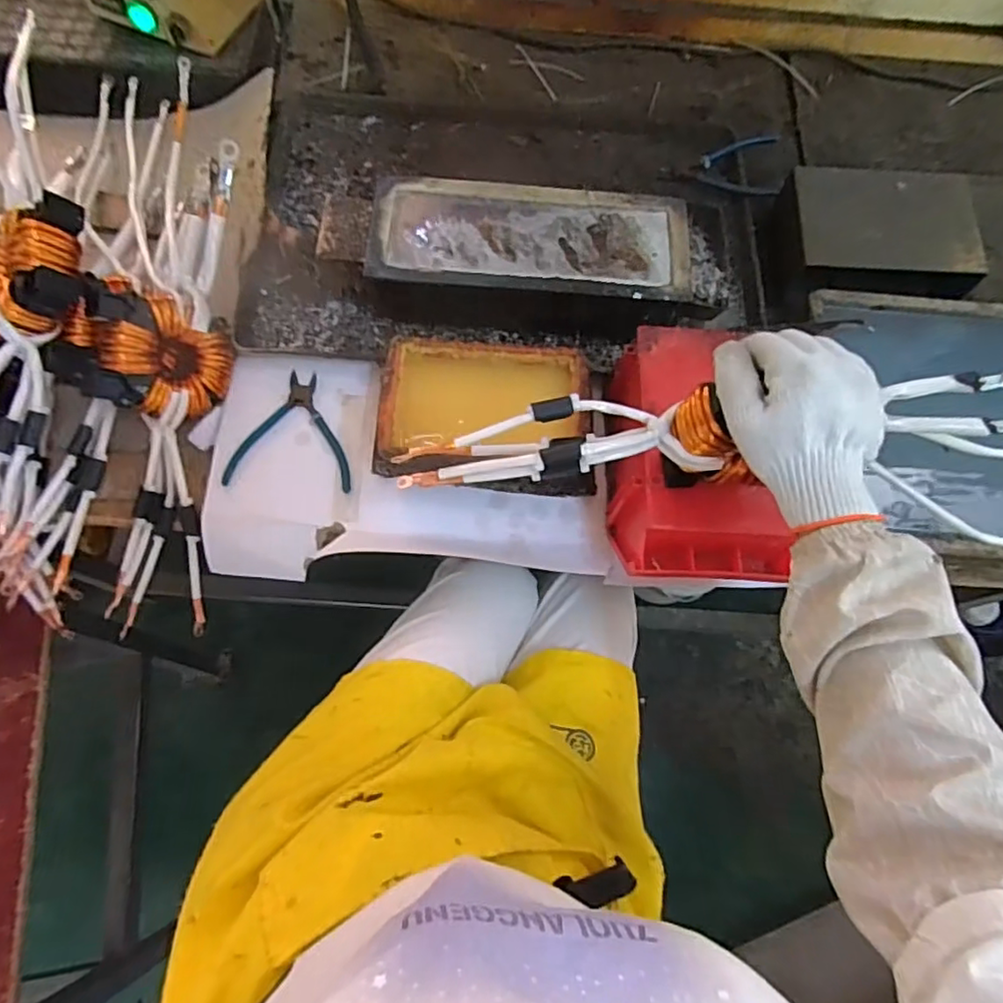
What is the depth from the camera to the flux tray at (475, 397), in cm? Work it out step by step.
Edge pixels: (376, 412), (585, 428)
Physical size across the view ≈ 21.6 cm
Apparent size = √((585 − 376)² + (428 − 412)²) = 210 px
Focal length ≈ 620 px
Distance = focal length × physical size ÷ apparent size = 620 × 21.6 ÷ 210 = 63.8 cm
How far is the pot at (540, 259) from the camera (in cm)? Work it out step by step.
Edge pixels: (366, 246), (692, 273)
Physical size across the view ≈ 36.8 cm
Apparent size = √((692 − 366)² + (273 − 246)²) = 327 px
Distance = focal length × physical size ÷ apparent size = 620 × 36.8 ÷ 327 = 69.8 cm
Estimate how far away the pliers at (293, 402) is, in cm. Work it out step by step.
Edge pixels: (220, 479), (352, 480)
Physical size across the view ≈ 13.9 cm
Apparent size = √((352 − 220)² + (480 − 479)²) = 132 px
Distance = focal length × physical size ÷ apparent size = 620 × 13.9 ÷ 132 = 65.3 cm
